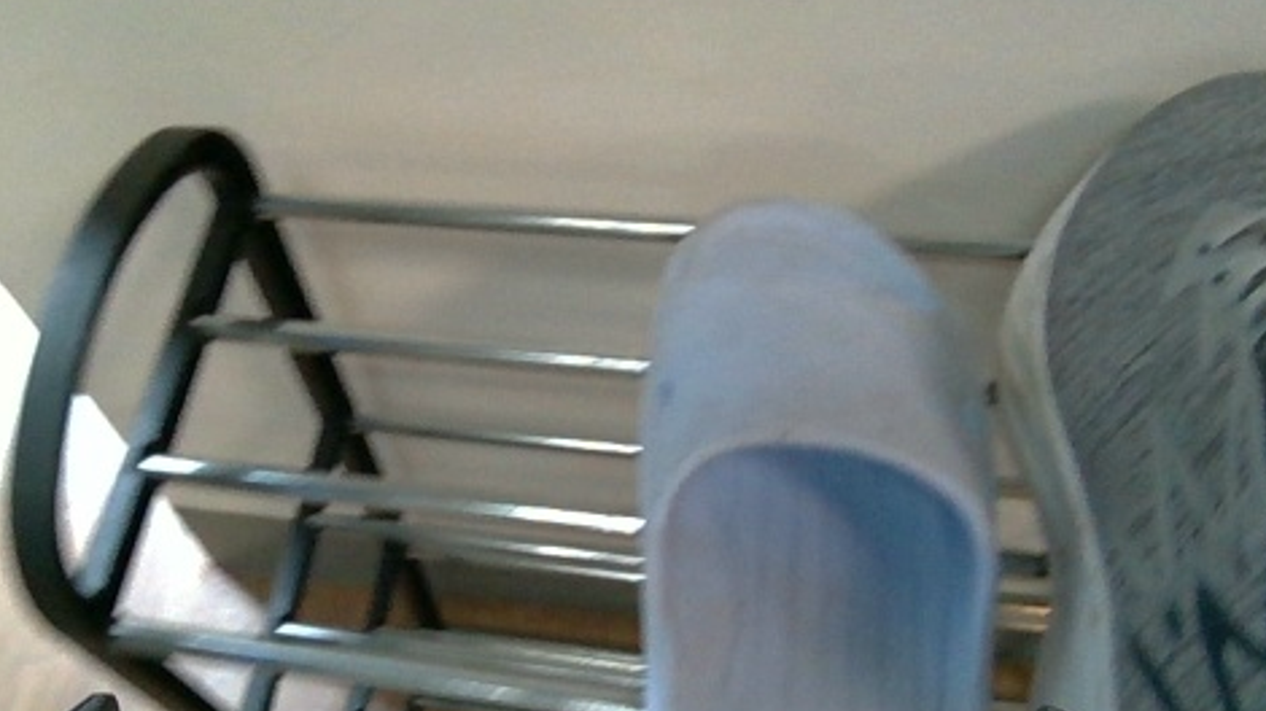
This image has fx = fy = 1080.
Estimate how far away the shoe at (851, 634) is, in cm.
25.4
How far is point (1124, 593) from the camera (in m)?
0.253
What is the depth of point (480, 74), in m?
0.349
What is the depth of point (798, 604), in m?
0.266
